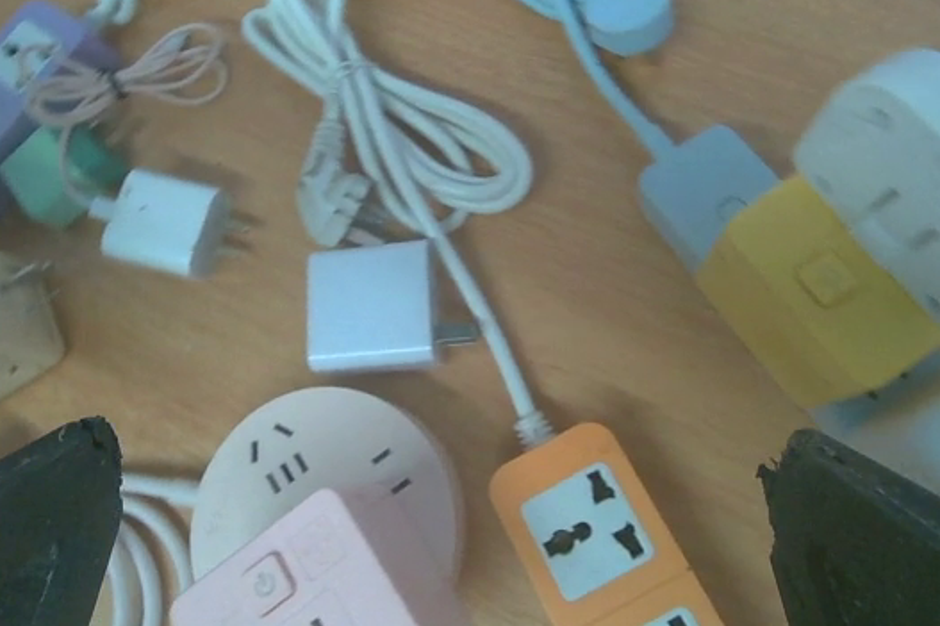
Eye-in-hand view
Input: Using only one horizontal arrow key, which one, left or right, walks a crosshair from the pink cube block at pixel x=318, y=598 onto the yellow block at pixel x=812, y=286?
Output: right
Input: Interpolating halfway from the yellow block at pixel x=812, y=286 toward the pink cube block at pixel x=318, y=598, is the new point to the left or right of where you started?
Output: left
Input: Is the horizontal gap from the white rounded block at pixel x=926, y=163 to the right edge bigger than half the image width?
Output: no
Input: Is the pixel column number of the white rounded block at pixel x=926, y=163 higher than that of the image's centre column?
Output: yes
